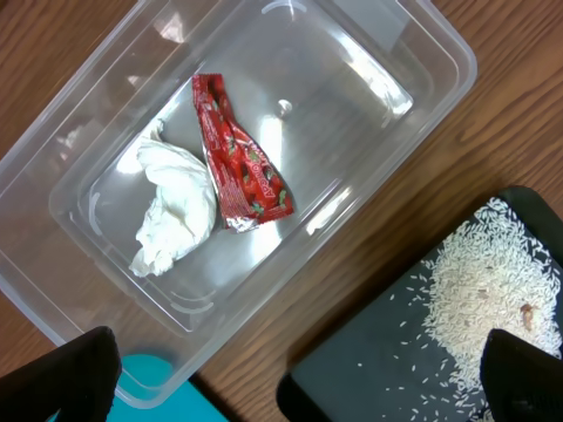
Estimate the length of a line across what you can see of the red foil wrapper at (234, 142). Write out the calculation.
Physical size ≈ 12.9 cm
Edge pixels: (212, 74), (261, 223)
Size in pixels = sqrt((261 - 212)^2 + (223 - 74)^2) = 157 px
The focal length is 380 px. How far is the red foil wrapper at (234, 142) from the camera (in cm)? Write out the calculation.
Distance = focal length * physical size / size in pixels = 380 * 12.9 / 157 = 31.2 cm
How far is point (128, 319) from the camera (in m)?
0.356
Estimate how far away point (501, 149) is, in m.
0.331
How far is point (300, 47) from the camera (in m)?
0.328
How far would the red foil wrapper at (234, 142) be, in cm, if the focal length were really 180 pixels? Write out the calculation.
Distance = focal length * physical size / size in pixels = 180 * 12.9 / 157 = 14.8 cm
